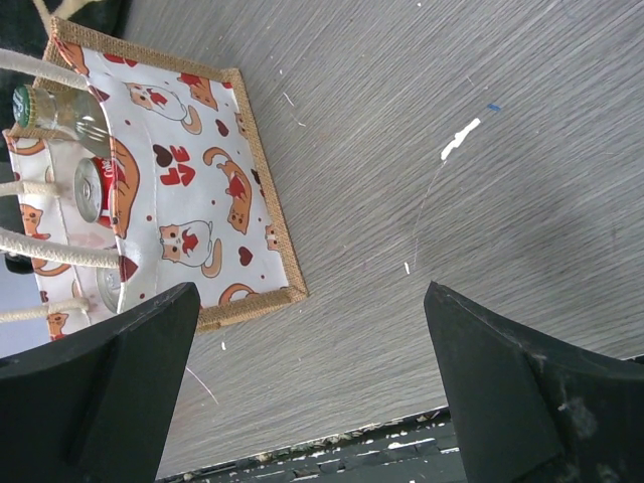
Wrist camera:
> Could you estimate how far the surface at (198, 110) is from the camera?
0.308 meters
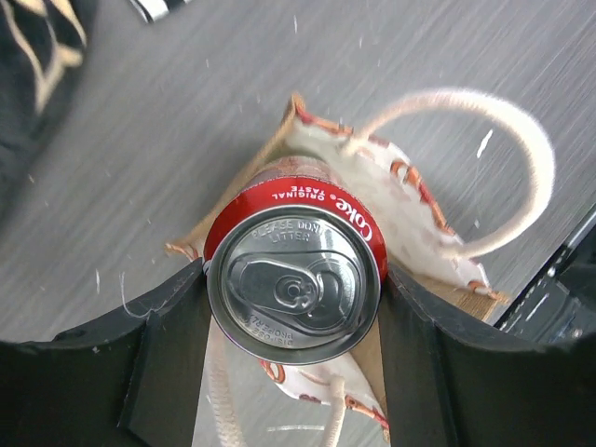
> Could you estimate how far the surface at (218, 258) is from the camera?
0.113 meters
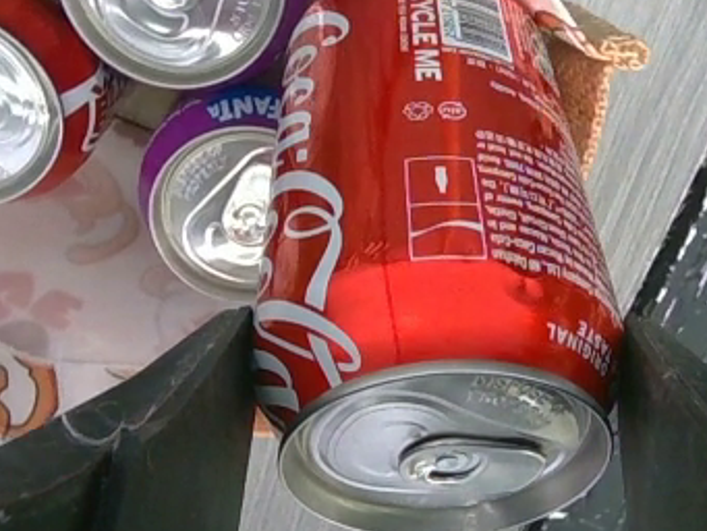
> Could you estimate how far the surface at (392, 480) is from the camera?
0.139 meters
